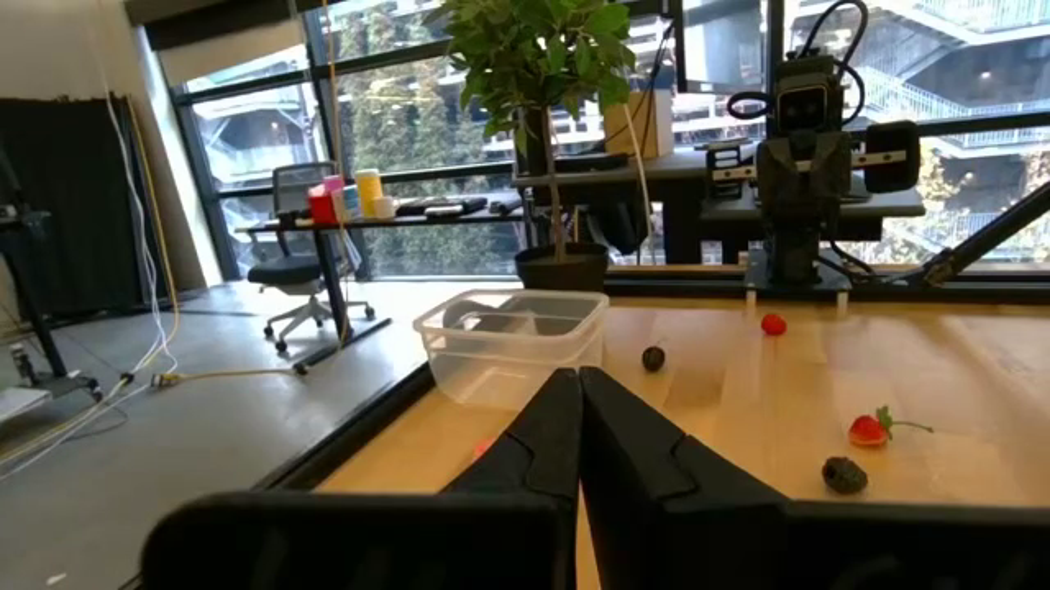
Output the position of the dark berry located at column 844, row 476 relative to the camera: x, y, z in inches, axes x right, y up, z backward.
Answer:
(8.2, -4.6, -13.8)
